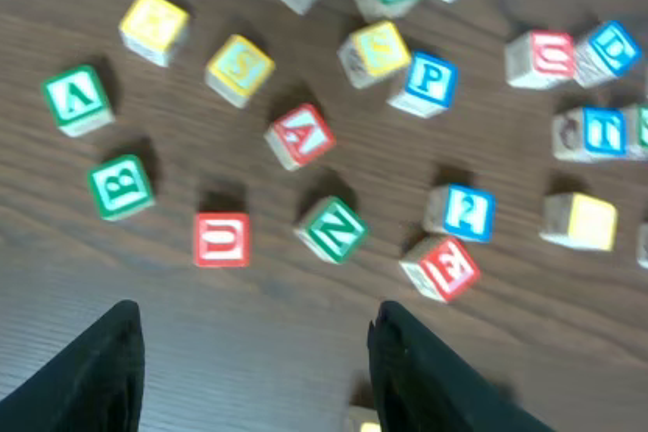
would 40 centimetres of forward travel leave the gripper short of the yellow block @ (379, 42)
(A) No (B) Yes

A

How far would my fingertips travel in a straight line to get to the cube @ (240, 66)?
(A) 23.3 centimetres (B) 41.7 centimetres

A

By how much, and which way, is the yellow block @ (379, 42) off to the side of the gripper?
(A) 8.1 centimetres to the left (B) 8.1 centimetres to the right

B

